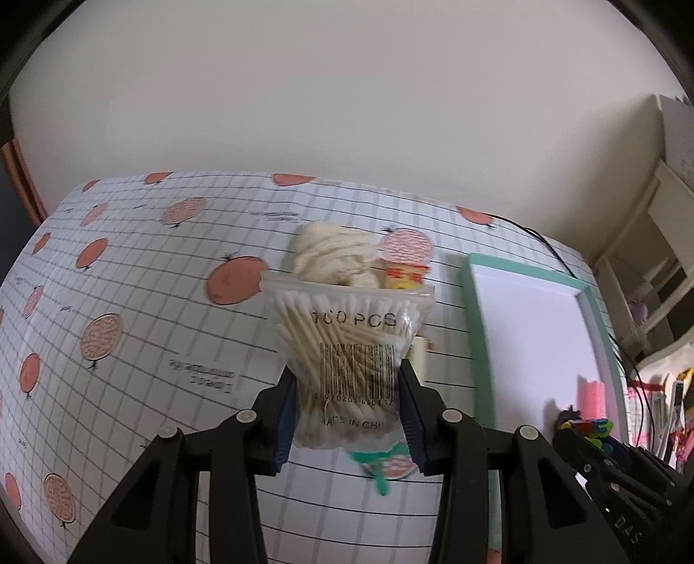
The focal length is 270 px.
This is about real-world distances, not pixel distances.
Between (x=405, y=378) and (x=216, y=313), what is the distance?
0.20 metres

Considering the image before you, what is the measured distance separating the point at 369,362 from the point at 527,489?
7.9 cm

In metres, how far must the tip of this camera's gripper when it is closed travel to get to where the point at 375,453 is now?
0.09

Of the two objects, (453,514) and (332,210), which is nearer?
(453,514)

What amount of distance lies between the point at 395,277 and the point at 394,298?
0.399 feet

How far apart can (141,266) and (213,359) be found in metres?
0.18

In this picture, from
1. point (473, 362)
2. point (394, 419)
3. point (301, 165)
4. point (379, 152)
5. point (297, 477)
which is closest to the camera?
point (394, 419)

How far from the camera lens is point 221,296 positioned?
0.25 m

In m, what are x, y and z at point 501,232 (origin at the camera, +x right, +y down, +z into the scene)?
(0.238, -0.098, 0.352)

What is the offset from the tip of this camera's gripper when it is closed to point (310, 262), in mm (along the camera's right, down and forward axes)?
(-31, -65, 103)

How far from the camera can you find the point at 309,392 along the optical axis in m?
0.11

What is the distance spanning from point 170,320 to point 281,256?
0.451 feet

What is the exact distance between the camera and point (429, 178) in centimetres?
39.1

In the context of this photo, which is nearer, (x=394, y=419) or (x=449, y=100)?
(x=394, y=419)

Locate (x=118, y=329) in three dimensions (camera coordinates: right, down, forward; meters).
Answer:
(-0.247, 0.035, 0.210)

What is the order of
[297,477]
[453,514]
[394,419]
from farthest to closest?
1. [297,477]
2. [394,419]
3. [453,514]

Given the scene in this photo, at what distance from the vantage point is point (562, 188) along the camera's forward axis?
0.33 meters

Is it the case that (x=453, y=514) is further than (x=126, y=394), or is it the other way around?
(x=126, y=394)

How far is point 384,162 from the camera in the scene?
1.268 feet

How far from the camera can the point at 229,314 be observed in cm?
23.6

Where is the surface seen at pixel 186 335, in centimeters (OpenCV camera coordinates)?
(-15.0, 3.7, 21.8)

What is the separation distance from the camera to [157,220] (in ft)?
1.02

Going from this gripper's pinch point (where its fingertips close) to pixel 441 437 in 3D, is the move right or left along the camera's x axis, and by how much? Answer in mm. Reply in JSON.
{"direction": "right", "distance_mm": 30}

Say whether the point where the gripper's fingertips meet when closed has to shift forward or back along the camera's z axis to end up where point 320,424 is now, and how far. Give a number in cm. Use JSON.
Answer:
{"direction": "back", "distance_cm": 3.0}

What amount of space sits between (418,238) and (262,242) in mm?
188

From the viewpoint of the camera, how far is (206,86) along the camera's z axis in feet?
0.97

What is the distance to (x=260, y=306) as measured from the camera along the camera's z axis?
0.24 m
